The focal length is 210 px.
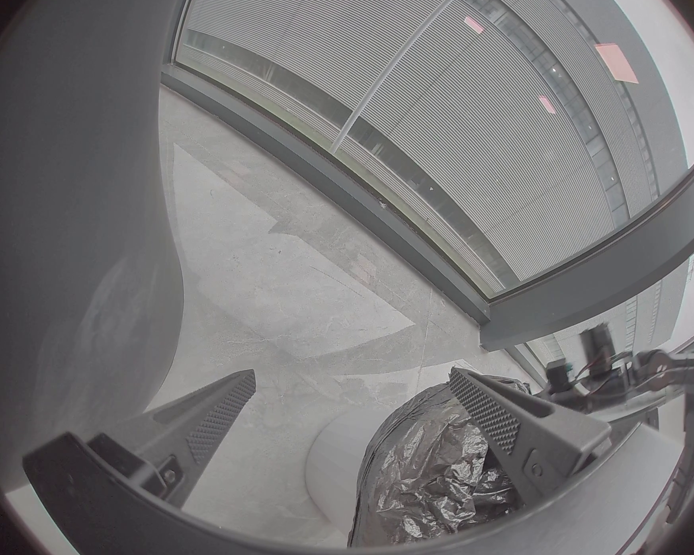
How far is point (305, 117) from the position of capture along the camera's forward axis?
0.419 m

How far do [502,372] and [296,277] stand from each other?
0.799 m

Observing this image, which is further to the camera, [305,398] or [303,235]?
[303,235]

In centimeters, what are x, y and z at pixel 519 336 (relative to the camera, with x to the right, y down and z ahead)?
(46.7, 16.4, 44.7)

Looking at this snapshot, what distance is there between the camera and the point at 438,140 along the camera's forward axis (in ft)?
1.225

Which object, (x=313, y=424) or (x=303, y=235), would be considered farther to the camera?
(x=303, y=235)

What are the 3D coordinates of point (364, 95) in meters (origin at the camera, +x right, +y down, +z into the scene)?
(0.038, -0.396, 0.352)

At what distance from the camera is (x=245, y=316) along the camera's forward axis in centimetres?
28.0

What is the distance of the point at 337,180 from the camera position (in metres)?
0.449

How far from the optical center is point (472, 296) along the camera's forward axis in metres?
0.570

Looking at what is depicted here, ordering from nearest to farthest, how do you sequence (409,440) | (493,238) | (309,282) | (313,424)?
(409,440), (313,424), (309,282), (493,238)

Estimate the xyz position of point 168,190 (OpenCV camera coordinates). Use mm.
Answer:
(-315, -150, 272)

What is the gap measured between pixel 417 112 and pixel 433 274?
396 mm

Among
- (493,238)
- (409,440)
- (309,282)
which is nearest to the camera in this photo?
(409,440)

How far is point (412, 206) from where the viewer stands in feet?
1.647

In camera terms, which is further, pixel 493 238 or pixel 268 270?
pixel 493 238

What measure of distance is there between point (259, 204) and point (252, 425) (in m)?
0.367

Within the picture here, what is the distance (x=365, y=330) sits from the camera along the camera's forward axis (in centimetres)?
38.1

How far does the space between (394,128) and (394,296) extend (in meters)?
0.382

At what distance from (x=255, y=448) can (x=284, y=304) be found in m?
0.215

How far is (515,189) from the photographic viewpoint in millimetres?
369

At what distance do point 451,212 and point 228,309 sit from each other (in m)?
0.529

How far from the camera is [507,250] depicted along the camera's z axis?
0.481 meters
